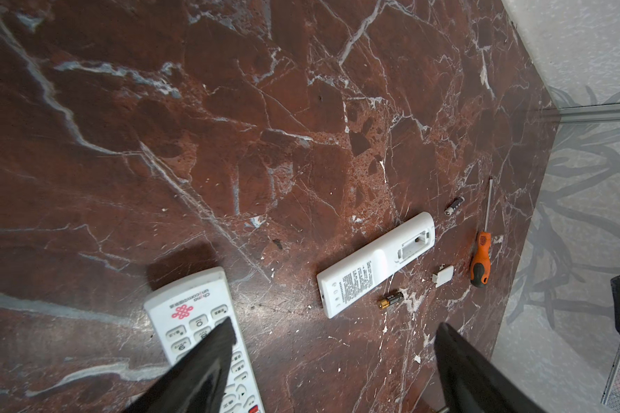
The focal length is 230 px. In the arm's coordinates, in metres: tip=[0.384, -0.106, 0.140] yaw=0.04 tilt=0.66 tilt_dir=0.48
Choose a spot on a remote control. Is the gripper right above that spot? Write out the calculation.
Remote control: at (376, 262)
Going straight down, the gripper lands at: (241, 241)
Offset right in the image ≈ 0.140 m
Offset up in the image ≈ -0.049 m
Image right, in the arm's axes = (cos(yaw), sin(yaw)) = (cos(0.04), sin(0.04)) = (0.999, 0.040)
Image up, in the arm's axes = (-sin(yaw), cos(yaw)) = (-0.040, 0.999)
Move = offset right × image right + offset up × image up = 0.140 × (0.999, 0.040) + (-0.049) × (-0.040, 0.999) = (0.142, -0.043) m
Target = tip + move = (0.384, -0.106) + (0.142, -0.043) = (0.526, -0.149) m
Length of the move = √(0.142² + (-0.043)²) = 0.148 m
Lined up (within 0.02 m)? 0.148 ≥ 0.02, so no
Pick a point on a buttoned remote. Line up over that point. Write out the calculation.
Buttoned remote: at (197, 313)
Going straight down, the gripper lands at: (241, 241)
Offset right in the image ≈ -0.039 m
Offset up in the image ≈ -0.035 m
Image right, in the arm's axes = (cos(yaw), sin(yaw)) = (cos(0.04), sin(0.04)) = (0.999, 0.040)
Image up, in the arm's axes = (-sin(yaw), cos(yaw)) = (-0.040, 0.999)
Move = offset right × image right + offset up × image up = -0.039 × (0.999, 0.040) + (-0.035) × (-0.040, 0.999) = (-0.038, -0.037) m
Target = tip + move = (0.384, -0.106) + (-0.038, -0.037) = (0.346, -0.143) m
Length of the move = √((-0.038)² + (-0.037)²) = 0.053 m
Lined up to begin with (within 0.02 m)? 0.053 ≥ 0.02, so no
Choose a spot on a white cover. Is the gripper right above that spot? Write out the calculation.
White cover: at (443, 276)
Going straight down, the gripper lands at: (241, 241)
Offset right in the image ≈ 0.313 m
Offset up in the image ≈ -0.124 m
Image right, in the arm's axes = (cos(yaw), sin(yaw)) = (cos(0.04), sin(0.04)) = (0.999, 0.040)
Image up, in the arm's axes = (-sin(yaw), cos(yaw)) = (-0.040, 0.999)
Move = offset right × image right + offset up × image up = 0.313 × (0.999, 0.040) + (-0.124) × (-0.040, 0.999) = (0.318, -0.111) m
Target = tip + move = (0.384, -0.106) + (0.318, -0.111) = (0.702, -0.217) m
Length of the move = √(0.318² + (-0.111)²) = 0.337 m
Lined up (within 0.02 m)? 0.337 ≥ 0.02, so no
